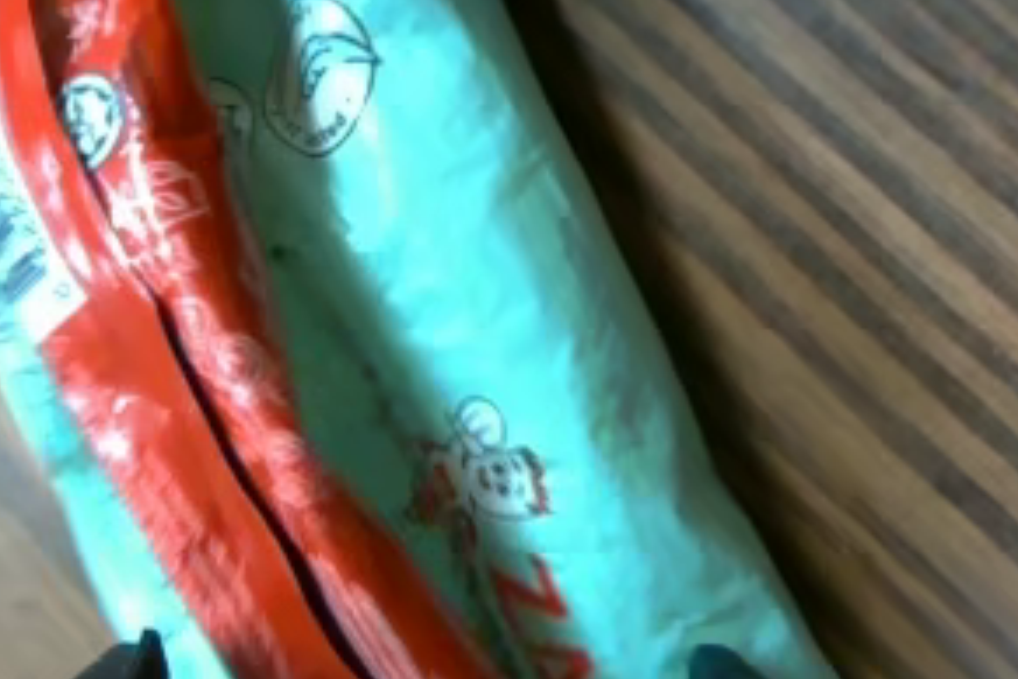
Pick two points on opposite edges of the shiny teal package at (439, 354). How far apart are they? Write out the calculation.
True size ~ 3.0 cm
Edges: (307, 419), (621, 266)
Size in the image = sqrt((621 - 307)**2 + (419 - 266)**2) = 349 px
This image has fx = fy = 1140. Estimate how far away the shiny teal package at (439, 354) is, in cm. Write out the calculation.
Depth = focal length * true size / size in the image = 1140 * 3.0 / 349 = 9.8 cm
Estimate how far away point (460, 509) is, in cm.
9.8
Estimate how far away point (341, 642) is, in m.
0.095
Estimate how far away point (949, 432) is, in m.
0.099
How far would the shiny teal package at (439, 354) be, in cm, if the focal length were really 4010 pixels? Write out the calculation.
Depth = focal length * true size / size in the image = 4010 * 3.0 / 349 = 34.5 cm
